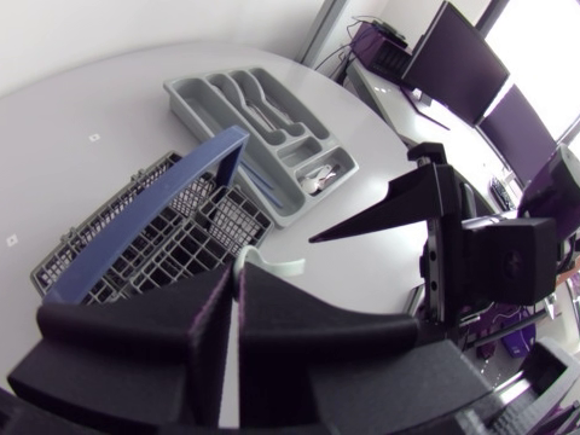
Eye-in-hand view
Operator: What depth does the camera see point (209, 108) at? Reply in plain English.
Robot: Point (209, 108) sits 51 centimeters from the camera.
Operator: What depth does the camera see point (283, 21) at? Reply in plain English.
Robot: Point (283, 21) sits 95 centimeters from the camera.
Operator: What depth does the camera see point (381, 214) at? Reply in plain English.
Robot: Point (381, 214) sits 15 centimeters from the camera.
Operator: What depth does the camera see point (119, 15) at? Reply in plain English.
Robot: Point (119, 15) sits 42 centimeters from the camera.
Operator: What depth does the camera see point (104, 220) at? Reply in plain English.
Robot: Point (104, 220) sits 21 centimeters from the camera.
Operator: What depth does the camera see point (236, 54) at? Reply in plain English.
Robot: Point (236, 54) sits 72 centimeters from the camera.
